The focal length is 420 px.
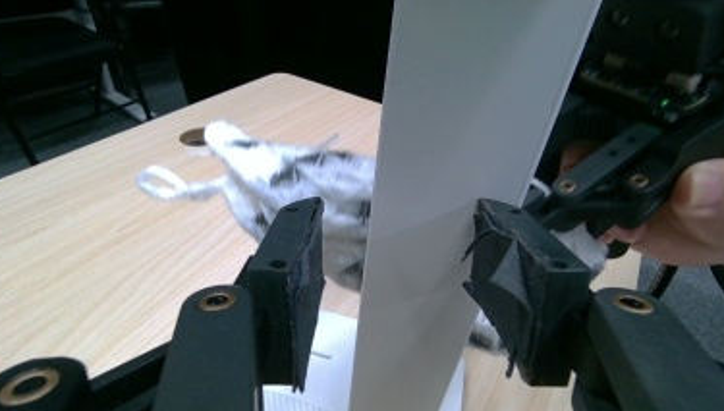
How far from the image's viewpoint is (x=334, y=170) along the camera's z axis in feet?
0.453

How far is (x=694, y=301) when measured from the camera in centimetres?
126.5

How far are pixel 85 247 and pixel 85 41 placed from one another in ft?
4.335

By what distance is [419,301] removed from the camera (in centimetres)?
14.3

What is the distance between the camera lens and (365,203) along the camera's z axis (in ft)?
0.438

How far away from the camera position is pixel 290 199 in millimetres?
135

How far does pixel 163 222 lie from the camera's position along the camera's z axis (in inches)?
16.03

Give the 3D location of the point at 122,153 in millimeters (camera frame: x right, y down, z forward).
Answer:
(-284, -62, 499)

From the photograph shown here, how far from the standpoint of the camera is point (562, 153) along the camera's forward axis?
0.635ft

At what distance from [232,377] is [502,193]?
82 millimetres

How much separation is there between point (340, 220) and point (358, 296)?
225 millimetres

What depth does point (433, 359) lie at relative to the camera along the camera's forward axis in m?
0.163

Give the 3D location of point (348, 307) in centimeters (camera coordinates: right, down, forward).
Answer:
(-1.1, 8.3, 33.9)

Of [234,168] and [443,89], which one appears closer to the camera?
[443,89]

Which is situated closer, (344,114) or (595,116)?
(595,116)

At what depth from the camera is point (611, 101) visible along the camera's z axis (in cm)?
17.0

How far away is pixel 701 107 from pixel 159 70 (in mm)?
2518

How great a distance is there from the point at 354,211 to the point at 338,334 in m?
0.194

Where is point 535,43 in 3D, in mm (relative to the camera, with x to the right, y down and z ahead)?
(41, -38, 99)

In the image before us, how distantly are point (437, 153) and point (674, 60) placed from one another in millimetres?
110

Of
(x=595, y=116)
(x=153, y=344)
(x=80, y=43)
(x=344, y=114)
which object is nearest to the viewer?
(x=595, y=116)

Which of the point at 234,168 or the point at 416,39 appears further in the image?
the point at 234,168

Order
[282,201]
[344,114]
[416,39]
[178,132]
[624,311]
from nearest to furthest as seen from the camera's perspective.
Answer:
[624,311] < [416,39] < [282,201] < [178,132] < [344,114]
